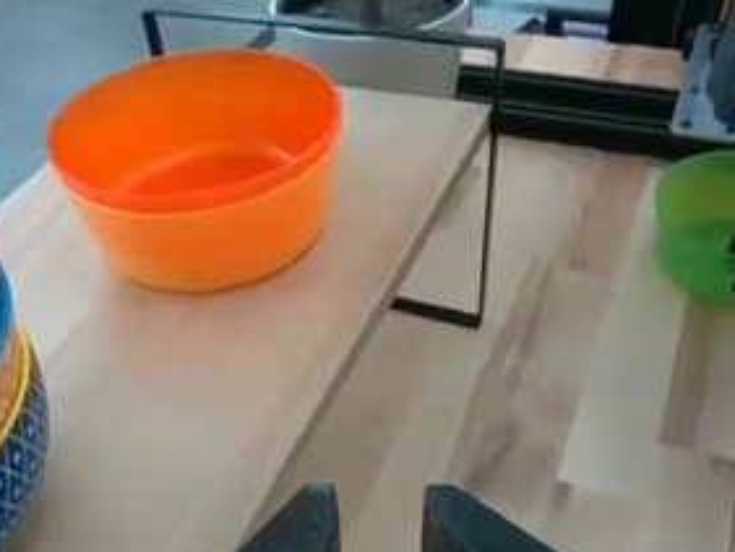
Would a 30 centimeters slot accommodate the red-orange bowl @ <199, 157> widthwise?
yep
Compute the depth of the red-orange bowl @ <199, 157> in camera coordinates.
389 millimeters
